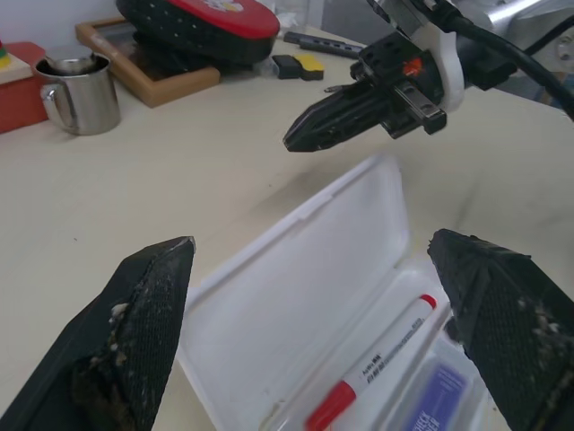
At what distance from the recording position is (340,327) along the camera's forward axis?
0.797 feet

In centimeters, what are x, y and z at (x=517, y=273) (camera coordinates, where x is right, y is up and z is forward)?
(4.6, -1.1, 7.1)

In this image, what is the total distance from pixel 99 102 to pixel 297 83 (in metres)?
0.29

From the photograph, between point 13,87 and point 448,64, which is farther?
point 13,87

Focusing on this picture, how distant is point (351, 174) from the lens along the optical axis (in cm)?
23.4

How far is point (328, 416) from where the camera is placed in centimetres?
20.0

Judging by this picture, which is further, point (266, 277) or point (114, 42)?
point (114, 42)

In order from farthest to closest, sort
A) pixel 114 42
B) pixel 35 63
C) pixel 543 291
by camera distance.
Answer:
pixel 114 42 > pixel 35 63 > pixel 543 291

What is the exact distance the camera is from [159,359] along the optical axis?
74 mm

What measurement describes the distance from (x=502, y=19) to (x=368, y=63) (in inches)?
3.31

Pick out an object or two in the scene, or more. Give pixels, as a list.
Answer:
- lid [305, 286]

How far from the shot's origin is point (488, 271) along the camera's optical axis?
77 mm

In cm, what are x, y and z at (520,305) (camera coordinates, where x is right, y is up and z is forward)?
(4.4, -1.7, 6.6)

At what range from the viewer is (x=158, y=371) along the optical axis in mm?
73

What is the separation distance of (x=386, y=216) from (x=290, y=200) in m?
0.10

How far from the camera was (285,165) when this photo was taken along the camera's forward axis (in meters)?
0.39

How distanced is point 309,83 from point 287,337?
447mm

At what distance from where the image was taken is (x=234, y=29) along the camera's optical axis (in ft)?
1.58
